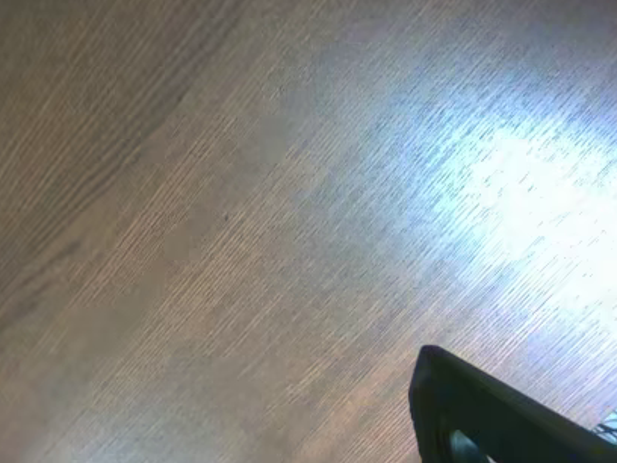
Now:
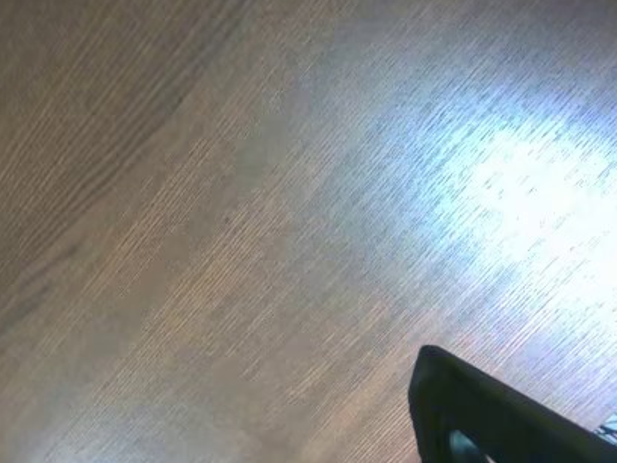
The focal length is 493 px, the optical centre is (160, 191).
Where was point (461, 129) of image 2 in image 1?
[461, 127]
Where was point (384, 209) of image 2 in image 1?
[384, 207]
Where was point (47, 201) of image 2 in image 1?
[46, 200]
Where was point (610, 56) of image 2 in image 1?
[609, 54]
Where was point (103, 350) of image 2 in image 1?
[102, 348]
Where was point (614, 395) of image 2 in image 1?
[613, 393]
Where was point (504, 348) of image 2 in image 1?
[503, 346]
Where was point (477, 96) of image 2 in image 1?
[476, 94]
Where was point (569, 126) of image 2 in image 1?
[568, 124]
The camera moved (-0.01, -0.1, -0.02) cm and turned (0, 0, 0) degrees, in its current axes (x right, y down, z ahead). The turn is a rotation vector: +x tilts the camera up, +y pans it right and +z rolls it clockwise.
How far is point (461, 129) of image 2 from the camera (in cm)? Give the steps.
Match in image 1: (461, 127)
Lens distortion: small
Corrected for the turn = (461, 127) rotated by (0, 0, 0) degrees = (461, 127)
Parallax in y = 127 − 129 = -2 px, too small to triangulate
Depth by eye ≈ 29.6 cm
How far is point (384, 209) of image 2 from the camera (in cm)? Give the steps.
Match in image 1: (384, 207)
Lens distortion: small
Corrected for the turn = (384, 207) rotated by (0, 0, 0) degrees = (384, 207)
Parallax in y = 207 − 209 = -2 px, too small to triangulate
Depth by eye ≈ 31.0 cm
